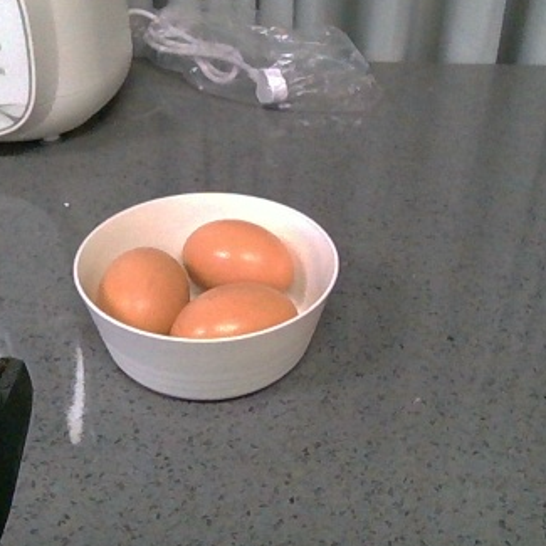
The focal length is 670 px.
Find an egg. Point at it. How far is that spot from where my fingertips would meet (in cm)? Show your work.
Where the fingertips would meet: pixel (287, 377), depth ≈ 10.0 cm
Egg: pixel (227, 251), depth ≈ 32.3 cm
Forward = object depth − fingertip depth = 32.3 − 10.0 = 22.3 cm
Right of the fingertips ≈ -1.1 cm
Down from the fingertips ≈ -1.1 cm
Total distance = √(forward² + right² + down²) = √(22.3² + (-1.1)² + (-1.1)²) = 22.4 cm
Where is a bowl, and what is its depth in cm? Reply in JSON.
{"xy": [239, 365], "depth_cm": 26.7}
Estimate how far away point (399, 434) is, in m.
0.27
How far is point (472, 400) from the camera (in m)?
0.29
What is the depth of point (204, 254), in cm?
32.7
